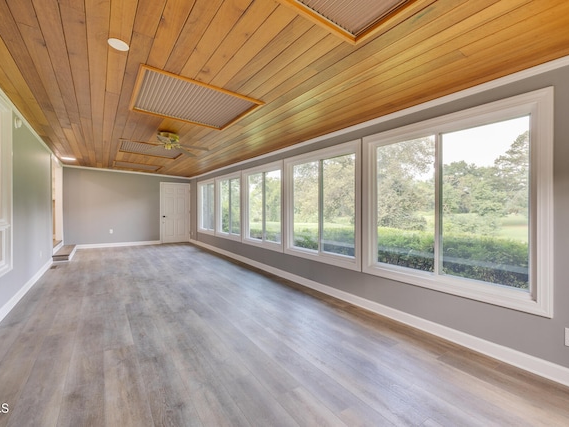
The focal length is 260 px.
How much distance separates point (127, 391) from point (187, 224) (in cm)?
761

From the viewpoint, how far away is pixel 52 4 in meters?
1.40

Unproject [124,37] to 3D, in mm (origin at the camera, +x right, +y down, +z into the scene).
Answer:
(-1056, -1159, 1661)

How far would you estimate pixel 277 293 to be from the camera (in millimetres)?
3747

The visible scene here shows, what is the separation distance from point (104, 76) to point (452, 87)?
3084 millimetres

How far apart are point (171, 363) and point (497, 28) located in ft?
10.6

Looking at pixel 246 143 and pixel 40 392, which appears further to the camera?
pixel 246 143

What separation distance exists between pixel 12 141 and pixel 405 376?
15.5 ft

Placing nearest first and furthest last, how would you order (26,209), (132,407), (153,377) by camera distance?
(132,407) < (153,377) < (26,209)

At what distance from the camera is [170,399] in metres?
1.65

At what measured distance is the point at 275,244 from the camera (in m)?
4.87

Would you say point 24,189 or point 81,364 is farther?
point 24,189

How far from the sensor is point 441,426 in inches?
59.1

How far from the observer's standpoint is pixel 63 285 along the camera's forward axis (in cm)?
394

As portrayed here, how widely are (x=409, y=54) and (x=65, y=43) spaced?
2.41 metres

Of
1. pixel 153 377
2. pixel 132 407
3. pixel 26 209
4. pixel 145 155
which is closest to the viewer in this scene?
pixel 132 407

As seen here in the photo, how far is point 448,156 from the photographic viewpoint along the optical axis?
8.62 ft

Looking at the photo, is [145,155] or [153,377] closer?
[153,377]

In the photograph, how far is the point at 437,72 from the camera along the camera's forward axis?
2123mm

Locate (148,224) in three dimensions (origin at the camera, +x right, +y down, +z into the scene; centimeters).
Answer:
(-443, 35, 821)

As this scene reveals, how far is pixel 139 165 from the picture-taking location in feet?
21.9

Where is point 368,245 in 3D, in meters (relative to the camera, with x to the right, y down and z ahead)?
(1.04, 0.40, 3.25)

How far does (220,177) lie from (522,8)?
6.19 meters
